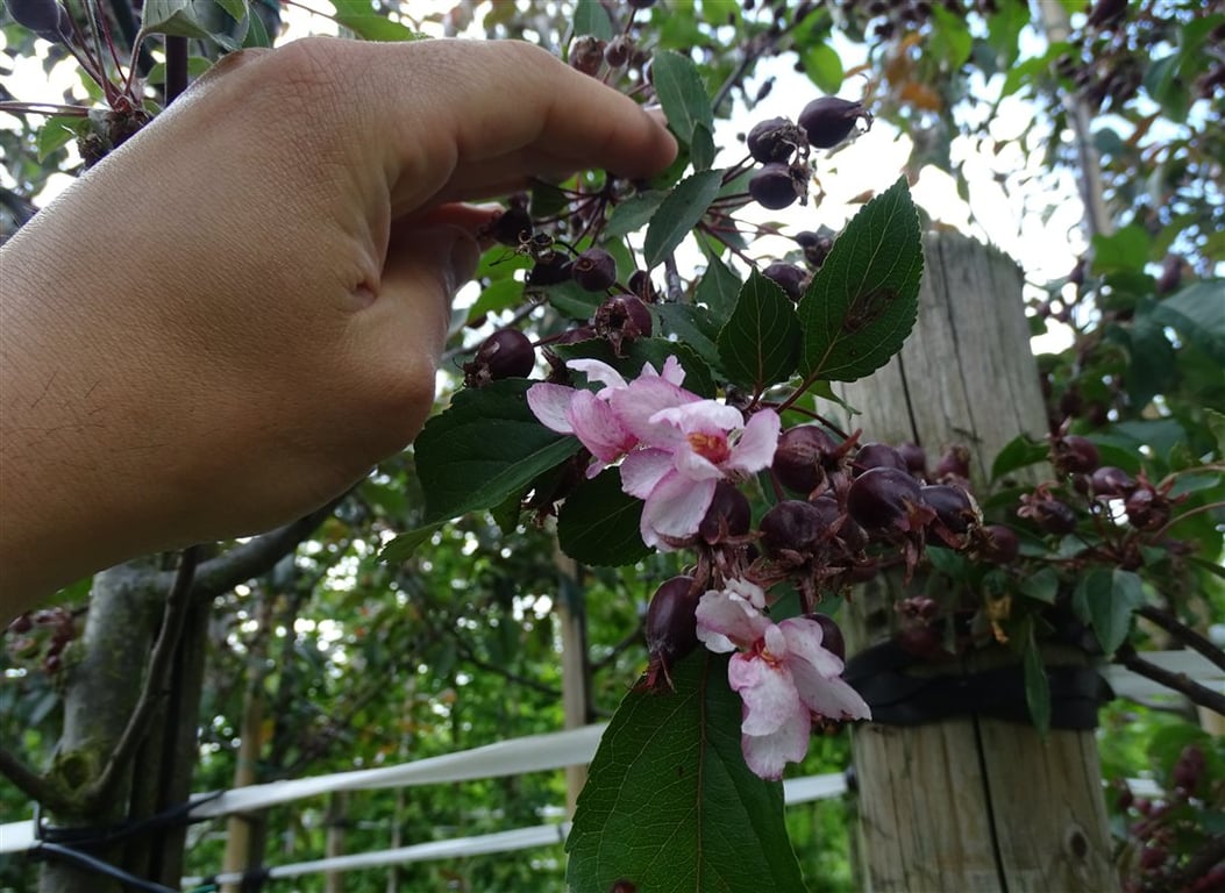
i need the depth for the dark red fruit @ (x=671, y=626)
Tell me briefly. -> The camera is 29.0 centimetres from the dark red fruit @ (x=671, y=626).
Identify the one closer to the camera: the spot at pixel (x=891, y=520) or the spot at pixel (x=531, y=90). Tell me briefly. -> Should be the spot at pixel (x=891, y=520).
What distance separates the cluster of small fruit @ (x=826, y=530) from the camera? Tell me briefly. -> Roughly 28.3 centimetres from the viewpoint.
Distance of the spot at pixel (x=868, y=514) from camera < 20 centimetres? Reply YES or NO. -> NO
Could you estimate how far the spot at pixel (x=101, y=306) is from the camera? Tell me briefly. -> About 31.8 centimetres from the camera.
